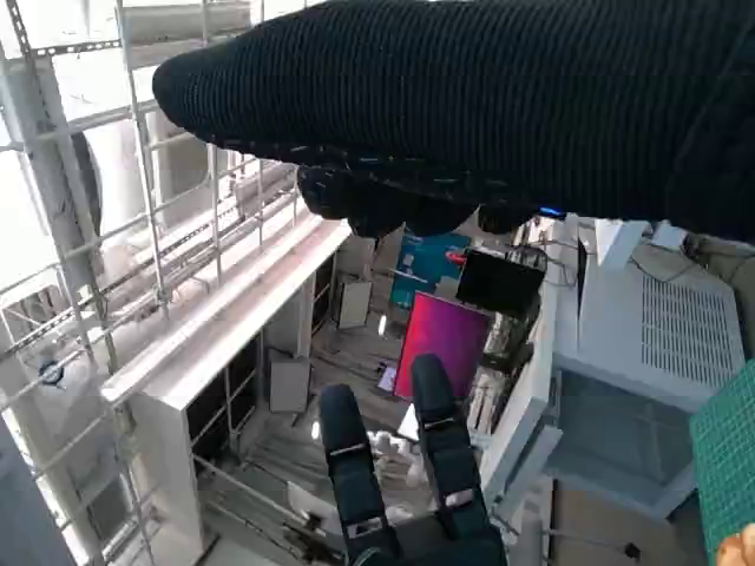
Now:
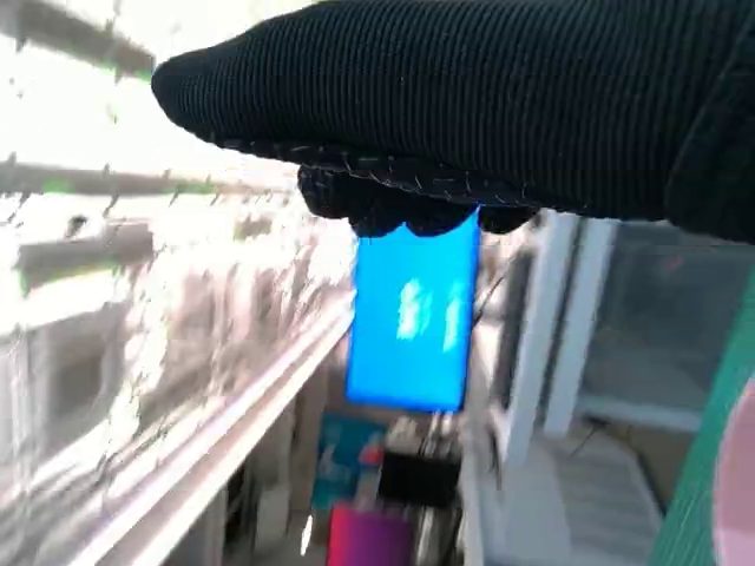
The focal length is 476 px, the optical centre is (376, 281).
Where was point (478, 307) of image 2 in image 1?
hidden
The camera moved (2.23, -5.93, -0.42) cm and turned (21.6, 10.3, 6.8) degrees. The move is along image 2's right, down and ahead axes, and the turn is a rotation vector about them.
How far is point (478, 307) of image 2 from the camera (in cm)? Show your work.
Same point in image 1: hidden, so can't triangulate
Depth: about 82.2 cm
